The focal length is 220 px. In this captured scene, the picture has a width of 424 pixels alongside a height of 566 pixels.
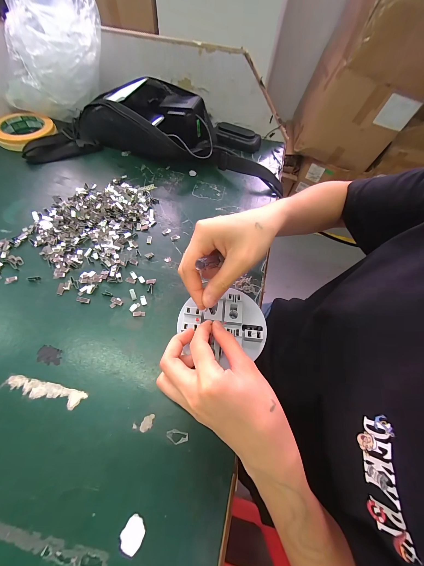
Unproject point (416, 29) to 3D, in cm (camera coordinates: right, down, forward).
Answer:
(79.3, -98.2, 83.9)

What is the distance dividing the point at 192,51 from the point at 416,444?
0.643 meters

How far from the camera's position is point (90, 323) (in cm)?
26.1

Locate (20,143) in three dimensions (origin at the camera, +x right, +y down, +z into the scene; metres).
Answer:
(-0.367, -0.266, 0.413)

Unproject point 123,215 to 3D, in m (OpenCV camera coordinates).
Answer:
(-0.141, -0.107, 0.344)

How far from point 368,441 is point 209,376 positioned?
0.138m

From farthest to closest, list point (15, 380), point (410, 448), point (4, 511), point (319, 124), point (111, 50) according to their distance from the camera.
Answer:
point (319, 124) > point (111, 50) > point (15, 380) > point (4, 511) > point (410, 448)

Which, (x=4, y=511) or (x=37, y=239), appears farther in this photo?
(x=37, y=239)

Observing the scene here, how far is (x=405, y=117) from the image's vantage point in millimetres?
1022

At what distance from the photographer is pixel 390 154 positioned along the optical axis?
3.785 feet

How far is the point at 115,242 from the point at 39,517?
0.290m

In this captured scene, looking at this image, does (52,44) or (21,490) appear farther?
(52,44)

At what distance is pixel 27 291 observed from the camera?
0.275 metres

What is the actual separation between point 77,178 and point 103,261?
0.673 feet

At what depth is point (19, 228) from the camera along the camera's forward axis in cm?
32.4

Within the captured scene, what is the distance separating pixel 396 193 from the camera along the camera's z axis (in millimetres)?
252

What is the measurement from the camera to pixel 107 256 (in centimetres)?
30.8

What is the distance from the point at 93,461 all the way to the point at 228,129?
0.580 meters

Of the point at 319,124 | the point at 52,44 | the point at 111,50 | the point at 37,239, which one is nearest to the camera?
the point at 37,239

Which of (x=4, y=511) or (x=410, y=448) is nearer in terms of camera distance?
(x=410, y=448)

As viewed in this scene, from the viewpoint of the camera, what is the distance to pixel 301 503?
169 mm

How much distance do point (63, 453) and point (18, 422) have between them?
5.5 cm

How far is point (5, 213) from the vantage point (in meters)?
0.343
